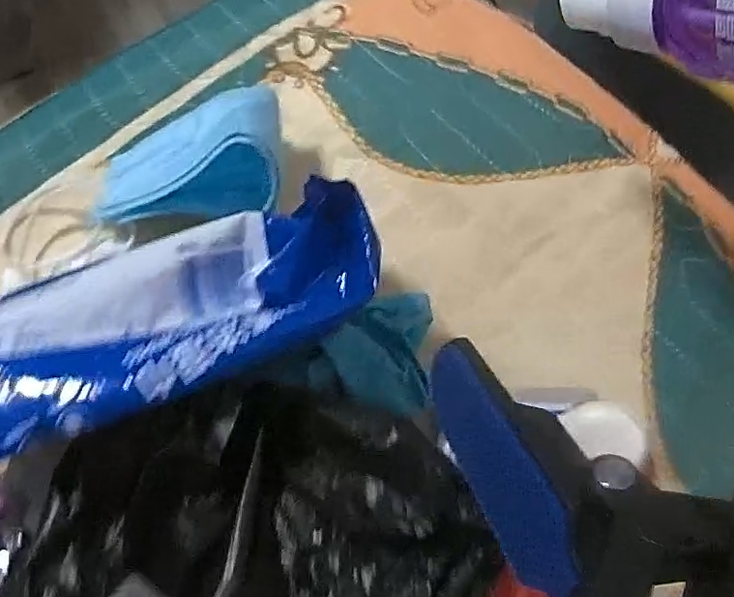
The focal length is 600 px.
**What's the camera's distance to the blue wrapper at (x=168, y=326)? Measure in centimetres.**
13.5 centimetres

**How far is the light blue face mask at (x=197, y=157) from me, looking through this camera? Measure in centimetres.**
19.6 centimetres

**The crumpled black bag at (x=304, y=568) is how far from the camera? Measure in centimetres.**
12.9 centimetres

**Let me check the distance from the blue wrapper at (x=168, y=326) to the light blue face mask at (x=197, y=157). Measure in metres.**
0.084 metres

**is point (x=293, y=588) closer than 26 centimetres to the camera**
yes

